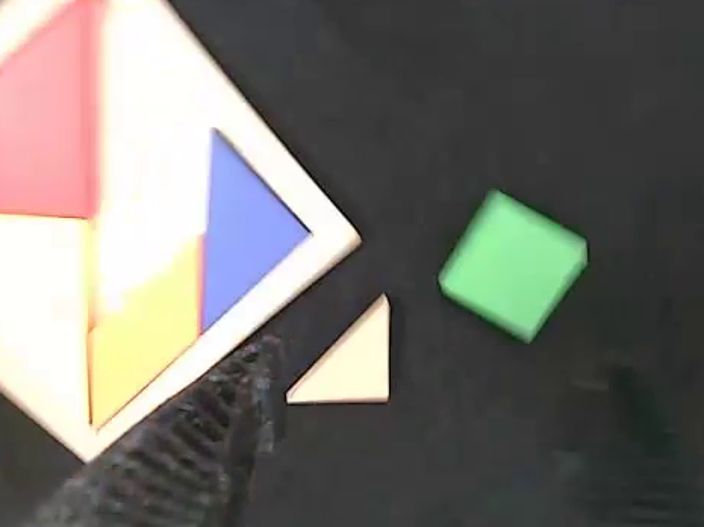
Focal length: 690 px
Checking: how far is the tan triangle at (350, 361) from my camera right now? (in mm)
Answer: ~242 mm.
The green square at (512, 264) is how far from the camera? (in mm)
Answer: ~230 mm.
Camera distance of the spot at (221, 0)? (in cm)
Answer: ~20.9 cm.
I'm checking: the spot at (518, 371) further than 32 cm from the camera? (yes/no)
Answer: No.
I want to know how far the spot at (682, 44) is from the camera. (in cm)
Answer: ~23.0 cm.
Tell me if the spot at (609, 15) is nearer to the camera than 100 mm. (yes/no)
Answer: No.
